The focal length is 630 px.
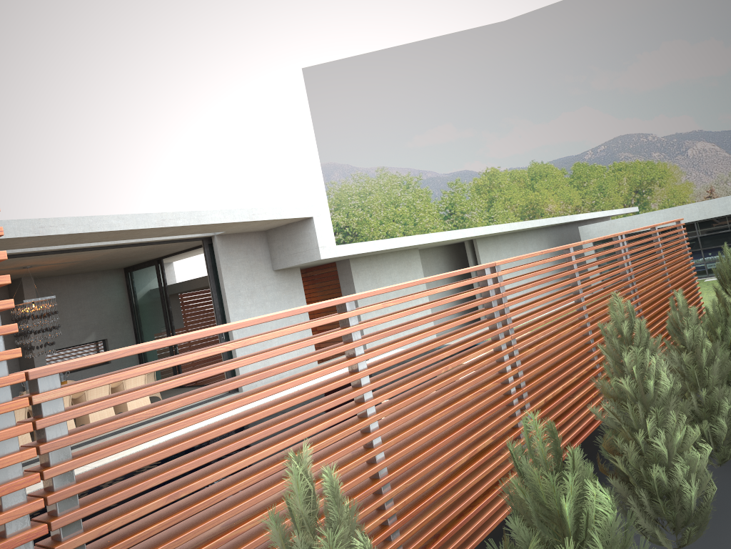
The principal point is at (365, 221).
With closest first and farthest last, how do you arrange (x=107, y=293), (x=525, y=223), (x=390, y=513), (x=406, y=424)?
(x=390, y=513)
(x=406, y=424)
(x=107, y=293)
(x=525, y=223)

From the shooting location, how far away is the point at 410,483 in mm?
3677

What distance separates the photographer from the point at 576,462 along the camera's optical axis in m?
3.29

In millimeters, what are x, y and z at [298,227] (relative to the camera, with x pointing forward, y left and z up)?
(13650, 1444, -134)

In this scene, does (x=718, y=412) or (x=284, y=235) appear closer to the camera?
(x=718, y=412)

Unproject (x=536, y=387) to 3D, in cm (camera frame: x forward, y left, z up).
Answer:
(535, -145, -141)

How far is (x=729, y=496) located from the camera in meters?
6.64

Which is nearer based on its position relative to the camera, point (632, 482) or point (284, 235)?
point (632, 482)

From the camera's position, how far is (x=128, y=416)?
244cm

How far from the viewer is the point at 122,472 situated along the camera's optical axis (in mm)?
2372

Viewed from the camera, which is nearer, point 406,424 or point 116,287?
point 406,424

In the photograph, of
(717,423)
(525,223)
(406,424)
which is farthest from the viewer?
(525,223)

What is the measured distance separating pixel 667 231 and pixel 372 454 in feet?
76.6

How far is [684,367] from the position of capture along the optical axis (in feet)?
20.2

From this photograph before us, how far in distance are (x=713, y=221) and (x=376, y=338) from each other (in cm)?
2295

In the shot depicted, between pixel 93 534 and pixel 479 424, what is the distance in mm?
2953

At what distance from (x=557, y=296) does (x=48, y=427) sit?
4.70 meters

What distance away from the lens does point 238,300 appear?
13.3 meters

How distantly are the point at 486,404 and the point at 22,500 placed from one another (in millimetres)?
3158

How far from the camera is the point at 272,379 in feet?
44.4

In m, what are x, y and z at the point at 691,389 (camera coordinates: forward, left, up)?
(6.09, -3.14, -1.62)

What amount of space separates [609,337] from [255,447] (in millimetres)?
3049

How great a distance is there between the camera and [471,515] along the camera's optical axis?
13.4 feet
